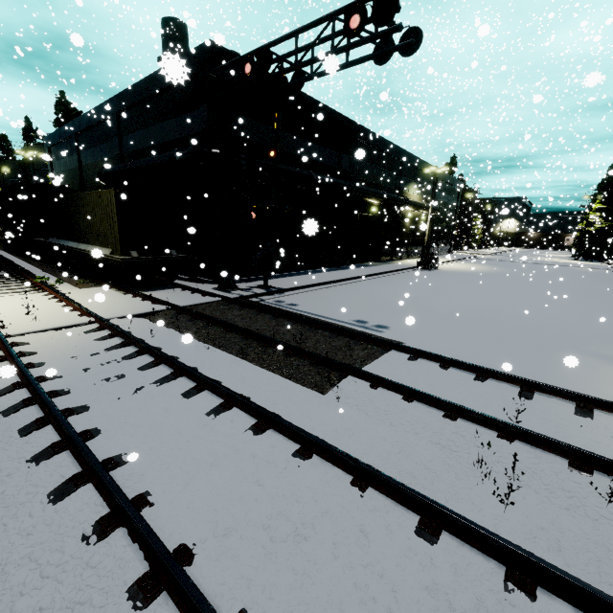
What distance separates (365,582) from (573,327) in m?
13.2

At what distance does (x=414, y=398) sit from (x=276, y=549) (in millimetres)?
3651

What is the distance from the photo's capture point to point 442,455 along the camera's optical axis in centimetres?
441

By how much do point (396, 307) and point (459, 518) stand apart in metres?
10.7

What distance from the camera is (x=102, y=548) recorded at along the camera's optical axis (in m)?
2.87

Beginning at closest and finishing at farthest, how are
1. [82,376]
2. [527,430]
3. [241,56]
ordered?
[527,430], [82,376], [241,56]

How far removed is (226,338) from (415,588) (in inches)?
268

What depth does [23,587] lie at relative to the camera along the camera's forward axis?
2.62m

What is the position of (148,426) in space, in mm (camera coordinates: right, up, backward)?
(-2361, -1802, -4594)

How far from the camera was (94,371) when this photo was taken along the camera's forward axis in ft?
20.4

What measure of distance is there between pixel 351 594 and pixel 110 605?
1.95 meters

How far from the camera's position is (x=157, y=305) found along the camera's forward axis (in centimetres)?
1109

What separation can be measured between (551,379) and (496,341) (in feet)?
8.43

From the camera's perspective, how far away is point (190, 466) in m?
3.88

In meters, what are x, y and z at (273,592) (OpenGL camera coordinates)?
(-0.28, -2.40, -2.57)

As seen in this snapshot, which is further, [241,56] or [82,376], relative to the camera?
[241,56]

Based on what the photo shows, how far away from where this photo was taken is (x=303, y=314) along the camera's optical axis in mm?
11508

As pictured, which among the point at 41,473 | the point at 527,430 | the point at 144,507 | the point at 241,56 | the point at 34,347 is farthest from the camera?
the point at 241,56

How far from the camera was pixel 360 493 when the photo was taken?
3568 millimetres

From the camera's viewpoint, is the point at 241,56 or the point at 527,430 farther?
the point at 241,56

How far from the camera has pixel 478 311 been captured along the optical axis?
13328 millimetres

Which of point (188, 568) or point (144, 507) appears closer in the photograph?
point (188, 568)

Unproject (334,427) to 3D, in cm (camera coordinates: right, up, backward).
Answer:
(44, -188, -475)
